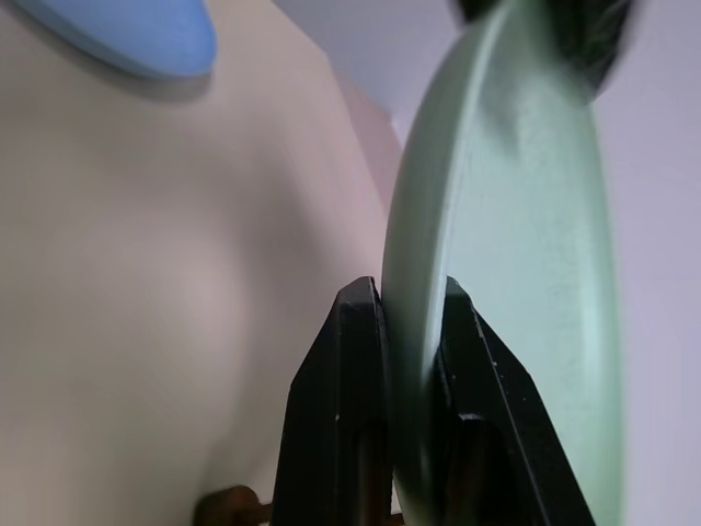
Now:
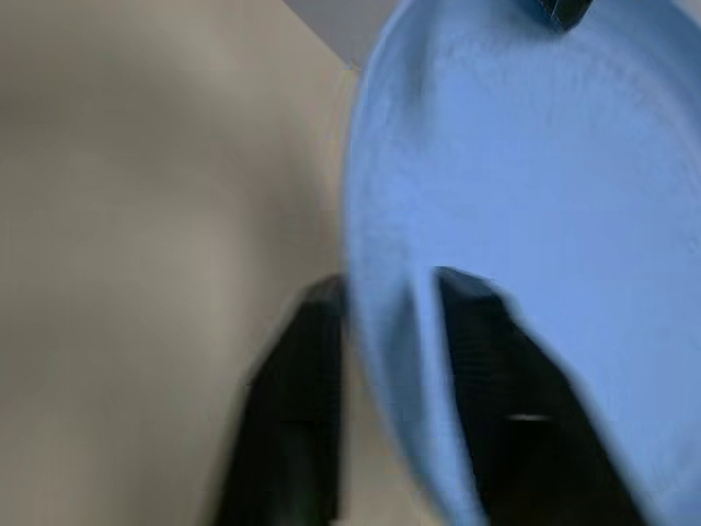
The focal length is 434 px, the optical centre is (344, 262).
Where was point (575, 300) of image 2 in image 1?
[505, 248]
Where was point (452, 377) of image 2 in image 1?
on the gripper
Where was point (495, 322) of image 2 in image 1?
on the gripper
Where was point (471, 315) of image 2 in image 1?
on the gripper
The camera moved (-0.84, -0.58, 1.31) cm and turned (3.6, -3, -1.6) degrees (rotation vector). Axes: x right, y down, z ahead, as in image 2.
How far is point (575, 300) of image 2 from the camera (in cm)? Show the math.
Match in image 1: (505, 248)
Lens distortion: small
Without the rotation = (505, 248) rotated by (-3.6, 3, 1.6) degrees = (531, 280)
Shift in x = 531 - 575 = -44 px
Pixels from centre = 531 - 344 = 187 px
Depth = (focal length · move right - pixels from centre · move ahead) / shift = (434 · (-0.84) - 187 · 1.31) / (-44) = (-364.56 - 244.97) / (-44) = -609.53 / (-44) = 13.9 cm
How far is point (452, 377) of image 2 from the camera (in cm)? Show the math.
Match in image 1: it moves with the camera, so can't triangulate
Depth by eye ≈ 8.0 cm
